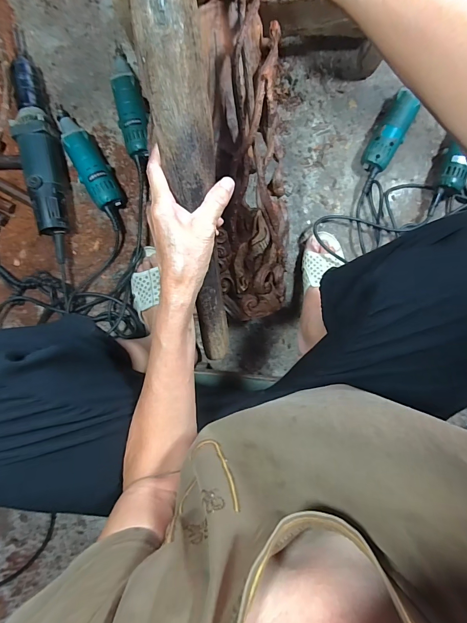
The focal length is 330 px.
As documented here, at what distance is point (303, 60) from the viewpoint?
617 mm

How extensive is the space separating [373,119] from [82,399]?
27.49 inches

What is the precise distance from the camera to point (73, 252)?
0.64 metres

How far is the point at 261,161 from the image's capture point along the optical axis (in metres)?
0.43

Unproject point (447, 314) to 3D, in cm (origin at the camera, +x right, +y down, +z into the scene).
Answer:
(17.4, 0.1, 26.5)

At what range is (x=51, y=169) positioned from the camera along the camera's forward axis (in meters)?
0.59

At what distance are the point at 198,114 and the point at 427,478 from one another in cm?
31.2

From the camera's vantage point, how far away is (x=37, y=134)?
1.867ft

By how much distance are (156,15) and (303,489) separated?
1.242 feet

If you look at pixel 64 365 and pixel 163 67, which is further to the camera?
pixel 64 365

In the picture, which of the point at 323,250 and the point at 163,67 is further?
the point at 323,250

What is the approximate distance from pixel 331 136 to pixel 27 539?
1.03 metres

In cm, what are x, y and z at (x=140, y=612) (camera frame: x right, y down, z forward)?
(-5.2, 16.6, 20.0)

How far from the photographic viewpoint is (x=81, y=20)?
615 millimetres

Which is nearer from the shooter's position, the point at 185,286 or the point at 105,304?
the point at 185,286

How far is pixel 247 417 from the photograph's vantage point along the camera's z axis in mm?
291

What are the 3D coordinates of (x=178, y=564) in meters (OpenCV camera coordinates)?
(-0.034, 0.158, 0.222)

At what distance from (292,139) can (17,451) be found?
2.136 feet

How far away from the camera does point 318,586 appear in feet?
0.65

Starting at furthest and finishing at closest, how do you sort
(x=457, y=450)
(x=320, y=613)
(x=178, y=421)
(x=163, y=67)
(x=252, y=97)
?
1. (x=252, y=97)
2. (x=178, y=421)
3. (x=163, y=67)
4. (x=320, y=613)
5. (x=457, y=450)

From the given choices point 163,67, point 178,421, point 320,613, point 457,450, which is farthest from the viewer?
point 178,421

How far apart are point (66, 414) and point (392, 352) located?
30.2cm

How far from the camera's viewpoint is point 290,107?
0.63 m
